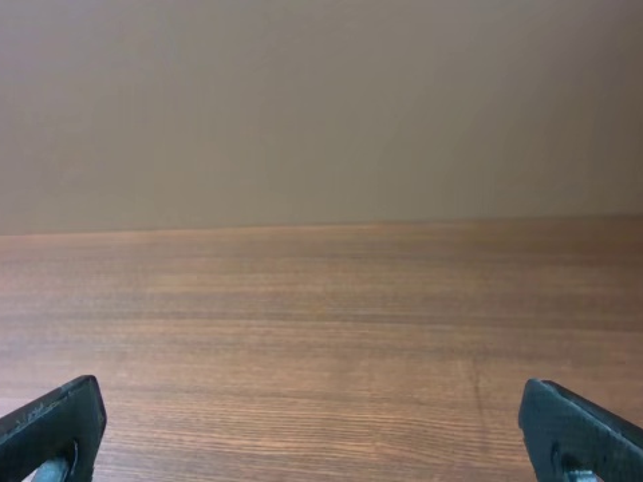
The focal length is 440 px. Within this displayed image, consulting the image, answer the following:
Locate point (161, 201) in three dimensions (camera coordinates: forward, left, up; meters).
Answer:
(0.650, 0.240, 0.059)

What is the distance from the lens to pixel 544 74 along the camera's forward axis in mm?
511

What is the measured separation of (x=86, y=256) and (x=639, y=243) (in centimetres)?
71.5

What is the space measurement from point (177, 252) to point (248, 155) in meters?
0.16

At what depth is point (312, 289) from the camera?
1.573 feet

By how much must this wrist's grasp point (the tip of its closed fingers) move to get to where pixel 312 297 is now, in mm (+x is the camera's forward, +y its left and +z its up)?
(371, 9, -26)

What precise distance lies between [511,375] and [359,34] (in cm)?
40.6

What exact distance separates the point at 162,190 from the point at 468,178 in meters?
0.43

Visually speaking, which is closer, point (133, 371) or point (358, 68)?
point (133, 371)

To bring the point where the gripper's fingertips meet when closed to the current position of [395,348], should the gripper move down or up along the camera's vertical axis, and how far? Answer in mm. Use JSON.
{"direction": "down", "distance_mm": 60}

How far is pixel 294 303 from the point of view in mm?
461

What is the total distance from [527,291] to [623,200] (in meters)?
0.25

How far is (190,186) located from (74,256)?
0.19 m

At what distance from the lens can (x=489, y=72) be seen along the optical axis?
0.52 m

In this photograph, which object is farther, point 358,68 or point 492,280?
point 358,68

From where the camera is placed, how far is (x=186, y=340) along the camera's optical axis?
0.42 metres

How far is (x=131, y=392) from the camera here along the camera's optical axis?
360mm

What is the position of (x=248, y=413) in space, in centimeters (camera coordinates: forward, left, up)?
(33.2, 5.6, -13.2)

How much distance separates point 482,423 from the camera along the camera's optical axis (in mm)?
304

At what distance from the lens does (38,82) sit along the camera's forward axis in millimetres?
585

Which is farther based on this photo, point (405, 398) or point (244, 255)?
point (244, 255)

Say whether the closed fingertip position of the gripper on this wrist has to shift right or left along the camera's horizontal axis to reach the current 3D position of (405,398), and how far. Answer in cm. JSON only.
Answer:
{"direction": "right", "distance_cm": 6.4}

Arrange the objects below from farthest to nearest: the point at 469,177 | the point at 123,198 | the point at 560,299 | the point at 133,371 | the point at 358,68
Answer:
the point at 123,198 → the point at 469,177 → the point at 358,68 → the point at 560,299 → the point at 133,371

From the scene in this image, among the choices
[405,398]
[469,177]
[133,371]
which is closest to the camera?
[405,398]

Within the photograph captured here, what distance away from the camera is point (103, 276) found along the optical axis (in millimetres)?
551

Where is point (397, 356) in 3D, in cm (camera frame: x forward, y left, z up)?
(37.3, -6.5, -9.9)

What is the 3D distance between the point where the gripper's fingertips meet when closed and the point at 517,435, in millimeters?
258
